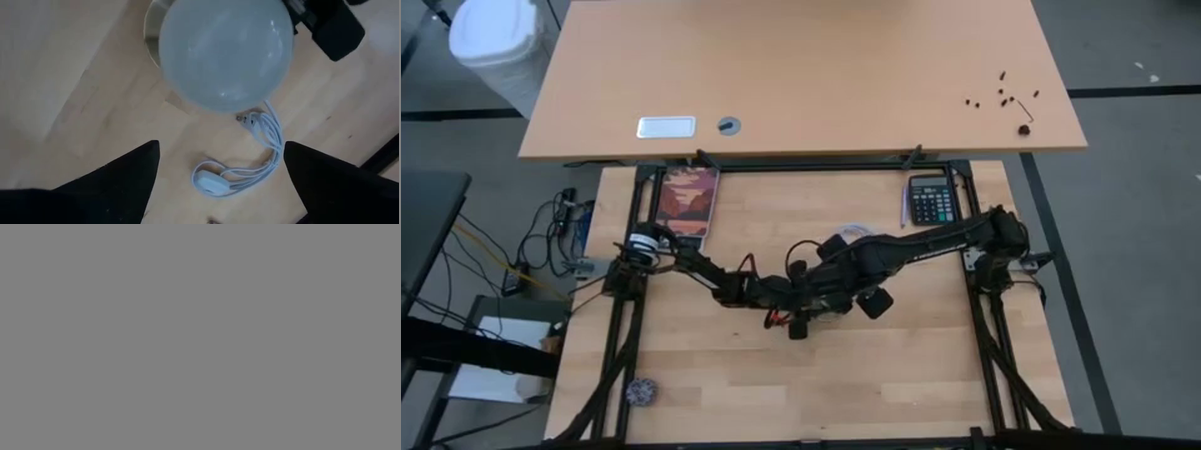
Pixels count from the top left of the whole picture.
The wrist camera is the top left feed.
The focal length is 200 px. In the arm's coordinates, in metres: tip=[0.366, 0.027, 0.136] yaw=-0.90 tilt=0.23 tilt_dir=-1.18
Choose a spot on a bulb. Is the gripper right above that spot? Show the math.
Bulb: at (225, 52)
Going straight down, the gripper lands at: (183, 81)
Offset right in the picture ≈ 0.002 m
Offset up in the picture ≈ 0.049 m
Picture right, in the arm's axes = (cos(yaw), sin(yaw)) = (cos(-0.90), sin(-0.90)) = (0.622, -0.783)
Picture up, in the arm's axes = (-sin(yaw), cos(yaw)) = (0.783, 0.622)
Move = offset right × picture right + offset up × picture up = 0.002 × (0.622, -0.783) + 0.049 × (0.783, 0.622) = (0.040, 0.029) m
Target = tip + move = (0.366, 0.027) + (0.040, 0.029) = (0.406, 0.056) m
Distance to move = √(0.040² + 0.029²) = 0.049 m
Lined up (within 0.02 m)? 0.049 ≥ 0.02, so no
